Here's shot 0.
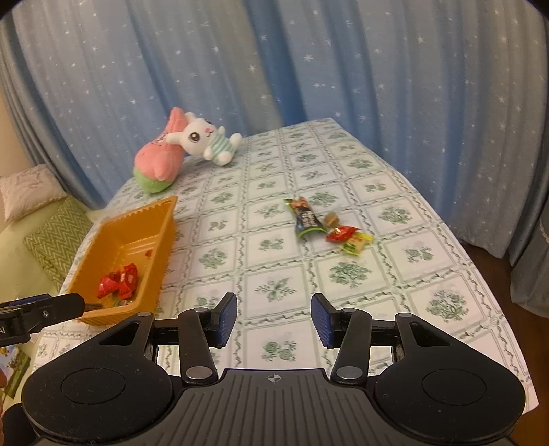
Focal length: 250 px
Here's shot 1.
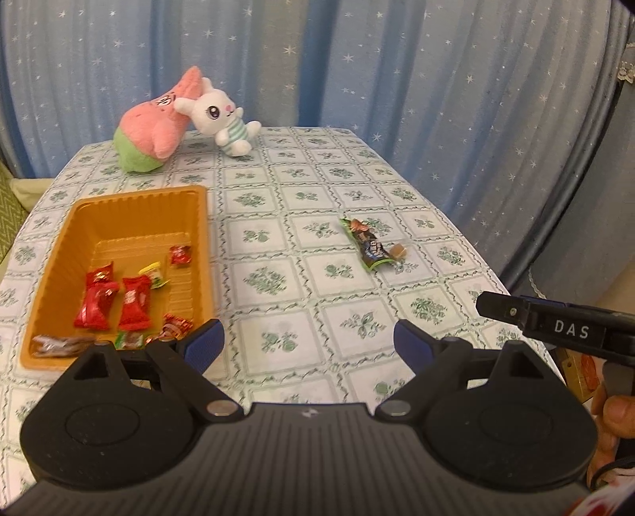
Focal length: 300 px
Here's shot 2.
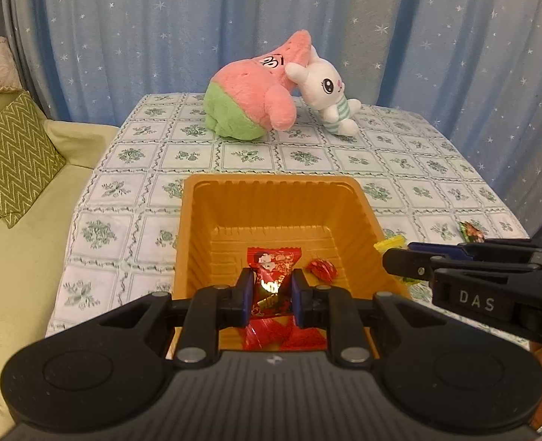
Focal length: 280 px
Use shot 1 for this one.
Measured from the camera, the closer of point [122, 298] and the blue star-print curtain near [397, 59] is point [122, 298].
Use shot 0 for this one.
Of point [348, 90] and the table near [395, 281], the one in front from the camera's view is the table near [395, 281].
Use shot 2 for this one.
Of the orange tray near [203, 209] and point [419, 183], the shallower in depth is the orange tray near [203, 209].
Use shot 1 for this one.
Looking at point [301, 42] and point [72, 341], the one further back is point [301, 42].
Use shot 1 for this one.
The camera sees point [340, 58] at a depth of 0.73 meters.
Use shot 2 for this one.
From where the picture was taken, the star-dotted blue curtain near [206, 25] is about 0.67 meters away.
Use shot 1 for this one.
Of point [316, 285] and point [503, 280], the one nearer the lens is point [316, 285].
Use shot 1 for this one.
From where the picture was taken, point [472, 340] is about 0.34 meters away.
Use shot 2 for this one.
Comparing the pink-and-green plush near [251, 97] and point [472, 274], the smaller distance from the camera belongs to point [472, 274].
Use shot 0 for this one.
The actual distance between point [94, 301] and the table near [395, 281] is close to 0.52 meters.
